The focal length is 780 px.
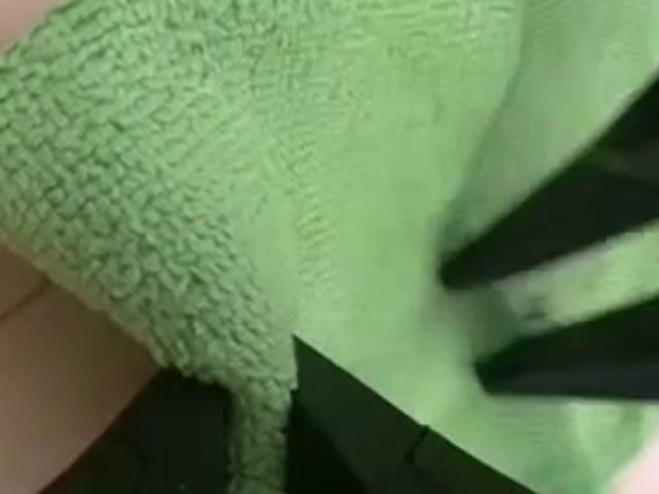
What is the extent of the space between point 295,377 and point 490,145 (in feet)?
0.31

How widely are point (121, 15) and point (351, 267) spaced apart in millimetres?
62

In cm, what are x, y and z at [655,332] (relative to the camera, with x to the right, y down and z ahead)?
(6.0, 1.6, 16.1)

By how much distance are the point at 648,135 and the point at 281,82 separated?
0.07 metres

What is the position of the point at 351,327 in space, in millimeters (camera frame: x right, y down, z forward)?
(3, 14, 139)

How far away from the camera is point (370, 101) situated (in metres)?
0.14

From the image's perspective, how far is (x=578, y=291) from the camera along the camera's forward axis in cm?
19.5

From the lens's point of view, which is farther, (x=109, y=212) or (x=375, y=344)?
(x=375, y=344)

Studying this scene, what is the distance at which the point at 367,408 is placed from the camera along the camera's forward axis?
83 millimetres

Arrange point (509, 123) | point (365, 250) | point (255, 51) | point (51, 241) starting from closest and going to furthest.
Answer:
point (51, 241) < point (255, 51) < point (365, 250) < point (509, 123)

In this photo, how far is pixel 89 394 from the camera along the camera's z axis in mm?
110

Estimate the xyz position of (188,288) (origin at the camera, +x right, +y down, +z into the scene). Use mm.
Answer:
(-17, 5, 90)

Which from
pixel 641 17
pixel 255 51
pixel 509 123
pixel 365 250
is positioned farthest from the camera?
pixel 641 17

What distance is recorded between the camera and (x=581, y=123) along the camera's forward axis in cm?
18.8

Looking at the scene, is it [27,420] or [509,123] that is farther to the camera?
[509,123]

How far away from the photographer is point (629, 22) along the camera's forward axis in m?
0.20

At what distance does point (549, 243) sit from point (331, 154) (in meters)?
0.05

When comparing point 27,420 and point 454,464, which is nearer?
point 454,464

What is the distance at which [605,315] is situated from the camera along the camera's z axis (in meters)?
0.17

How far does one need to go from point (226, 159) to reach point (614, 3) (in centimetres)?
13.1

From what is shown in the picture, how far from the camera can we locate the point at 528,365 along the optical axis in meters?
0.16

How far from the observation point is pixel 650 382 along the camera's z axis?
0.519ft
